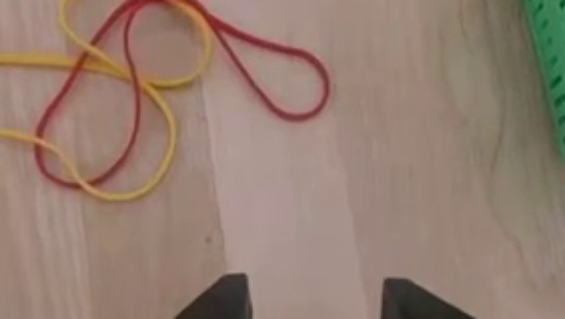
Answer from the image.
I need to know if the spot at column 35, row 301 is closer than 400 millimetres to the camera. Yes
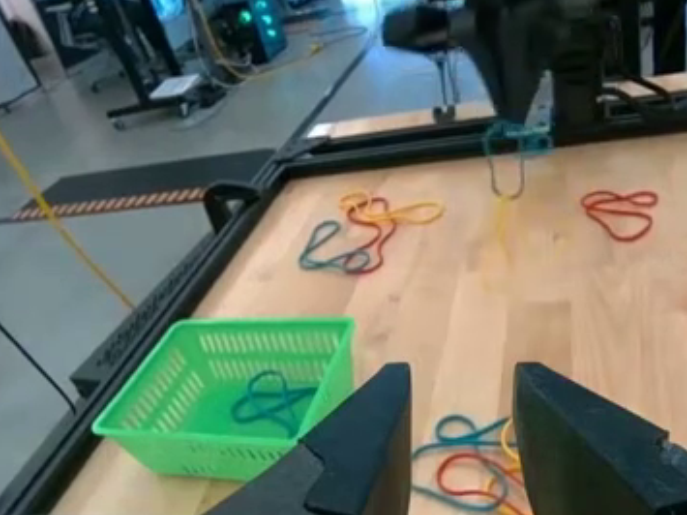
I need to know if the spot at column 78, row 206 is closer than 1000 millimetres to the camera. No
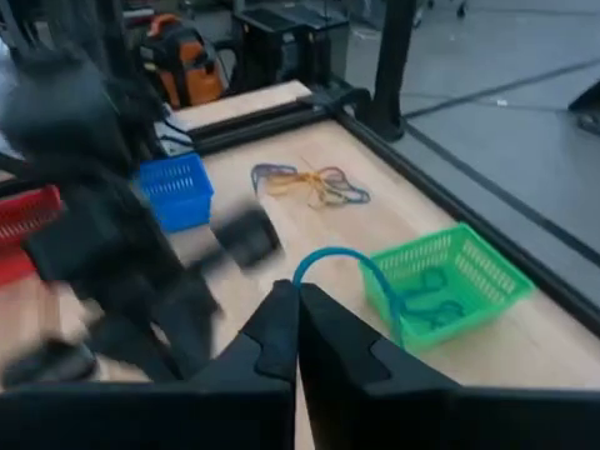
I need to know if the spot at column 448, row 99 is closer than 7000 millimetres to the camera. Yes
